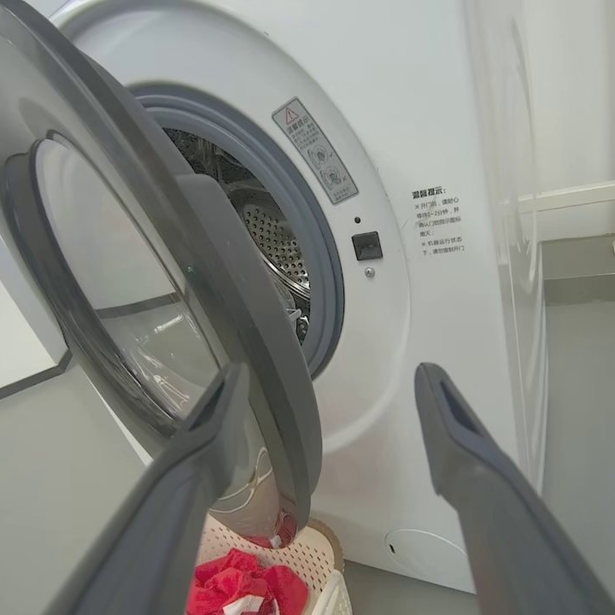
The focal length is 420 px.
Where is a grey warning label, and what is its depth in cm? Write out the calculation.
Position in the image: (301, 129)
Edge pixels: (284, 105), (349, 198)
Apparent span = sqrt((349 - 284)^2 + (198 - 105)^2) = 113 px
Real span: about 8.0 cm
Distance = focal length * real span / apparent span = 420 * 8.0 / 113 = 29.7 cm
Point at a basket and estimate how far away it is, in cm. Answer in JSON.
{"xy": [308, 556], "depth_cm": 51.3}
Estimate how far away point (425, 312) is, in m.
0.309
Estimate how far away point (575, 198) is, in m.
0.875
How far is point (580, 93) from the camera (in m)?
0.821
